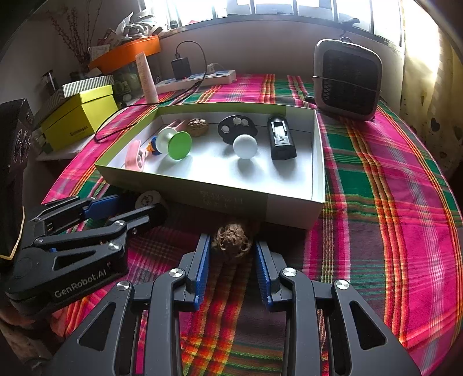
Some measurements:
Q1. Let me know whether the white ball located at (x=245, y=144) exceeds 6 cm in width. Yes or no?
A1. No

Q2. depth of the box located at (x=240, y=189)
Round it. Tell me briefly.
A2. Looks like 12 cm.

